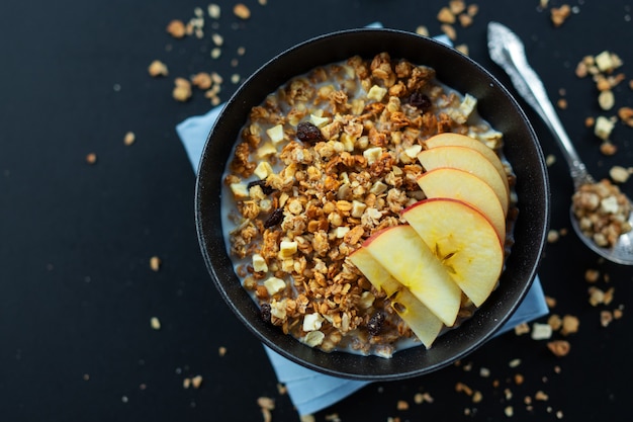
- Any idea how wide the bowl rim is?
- 156 mm
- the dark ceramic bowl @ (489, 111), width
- 159 mm
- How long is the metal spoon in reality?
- 140 mm
